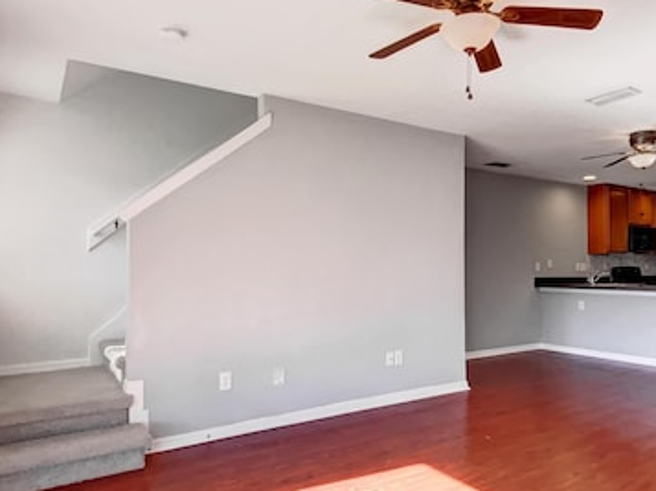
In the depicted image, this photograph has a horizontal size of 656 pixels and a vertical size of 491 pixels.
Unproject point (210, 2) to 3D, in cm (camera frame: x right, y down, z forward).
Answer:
(-56, -119, 265)

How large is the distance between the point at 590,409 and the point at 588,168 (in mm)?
3559

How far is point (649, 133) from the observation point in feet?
14.8

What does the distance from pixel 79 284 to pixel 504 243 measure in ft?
16.6

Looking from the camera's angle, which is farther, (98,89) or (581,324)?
(581,324)

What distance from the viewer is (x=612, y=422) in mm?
3839

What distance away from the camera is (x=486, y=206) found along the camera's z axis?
683cm

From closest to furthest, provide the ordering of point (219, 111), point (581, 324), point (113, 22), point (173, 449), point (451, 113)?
point (113, 22)
point (173, 449)
point (451, 113)
point (219, 111)
point (581, 324)

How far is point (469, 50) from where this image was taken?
234cm

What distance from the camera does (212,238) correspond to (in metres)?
3.81

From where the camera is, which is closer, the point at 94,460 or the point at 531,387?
the point at 94,460

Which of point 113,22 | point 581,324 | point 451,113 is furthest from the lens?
point 581,324

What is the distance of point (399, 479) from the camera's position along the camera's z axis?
9.76 feet

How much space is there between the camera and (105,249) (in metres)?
4.75

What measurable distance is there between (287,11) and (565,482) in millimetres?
2964

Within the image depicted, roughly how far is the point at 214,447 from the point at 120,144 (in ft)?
9.13

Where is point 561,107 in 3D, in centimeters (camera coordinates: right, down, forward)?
(189, -111, 404)

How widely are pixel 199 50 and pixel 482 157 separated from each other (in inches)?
149

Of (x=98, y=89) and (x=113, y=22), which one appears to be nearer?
(x=113, y=22)

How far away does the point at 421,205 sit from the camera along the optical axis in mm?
4722

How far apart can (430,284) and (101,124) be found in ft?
10.6

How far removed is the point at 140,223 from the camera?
11.9ft

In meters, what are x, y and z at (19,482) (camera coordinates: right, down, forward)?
(-1.66, 1.29, 2.99)
